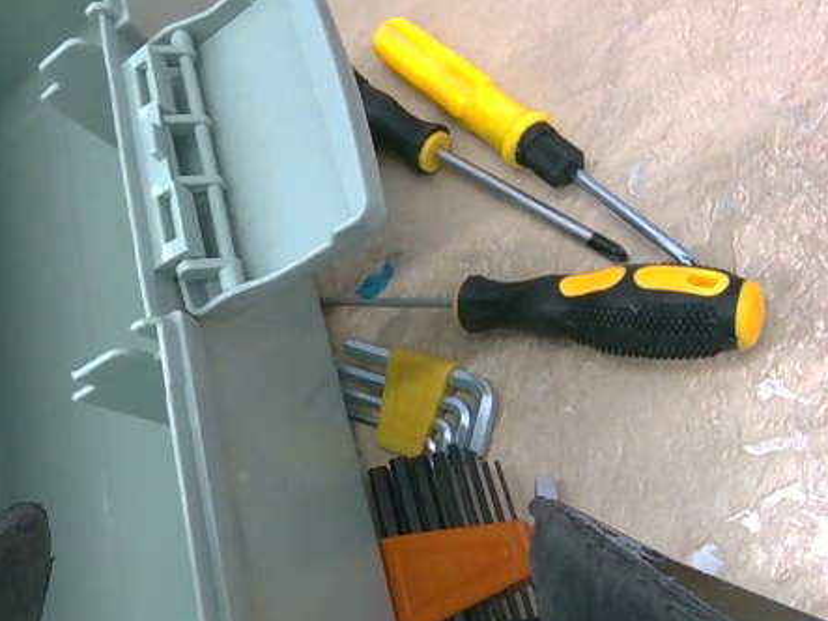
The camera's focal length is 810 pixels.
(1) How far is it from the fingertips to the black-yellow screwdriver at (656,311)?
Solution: 12.1cm
